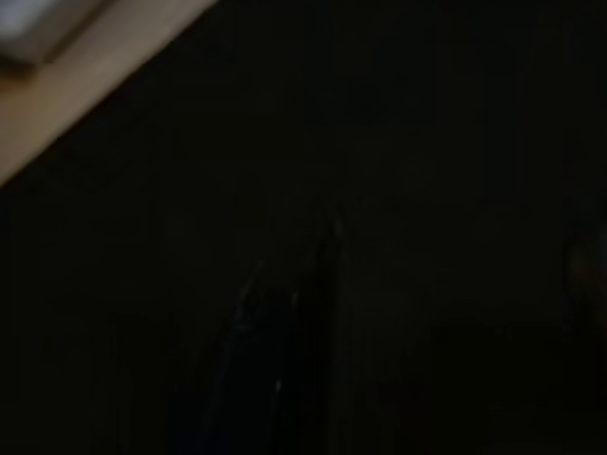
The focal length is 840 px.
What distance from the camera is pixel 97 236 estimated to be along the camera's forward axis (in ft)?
2.16

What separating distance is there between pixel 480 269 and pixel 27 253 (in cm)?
34.2

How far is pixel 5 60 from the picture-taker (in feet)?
1.94

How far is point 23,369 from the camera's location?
0.68 metres

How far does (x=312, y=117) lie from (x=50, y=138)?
203 mm

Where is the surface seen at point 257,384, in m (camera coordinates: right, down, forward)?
(-0.004, 0.014, 0.077)

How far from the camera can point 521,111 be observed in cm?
56.3

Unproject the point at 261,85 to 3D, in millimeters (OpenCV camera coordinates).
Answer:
(-29, -104, 613)

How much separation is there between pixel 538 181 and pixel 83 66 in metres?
0.35

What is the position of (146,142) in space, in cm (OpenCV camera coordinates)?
(-11.4, -6.4, 64.1)

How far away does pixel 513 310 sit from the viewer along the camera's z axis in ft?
1.90

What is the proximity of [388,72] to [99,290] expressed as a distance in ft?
0.89

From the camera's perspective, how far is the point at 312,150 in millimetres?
608

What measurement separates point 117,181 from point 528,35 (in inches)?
12.59

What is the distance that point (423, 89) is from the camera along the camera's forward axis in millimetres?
582

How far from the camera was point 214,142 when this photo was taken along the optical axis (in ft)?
2.06

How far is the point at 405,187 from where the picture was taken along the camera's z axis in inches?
23.31

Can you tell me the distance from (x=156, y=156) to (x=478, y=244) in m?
0.25
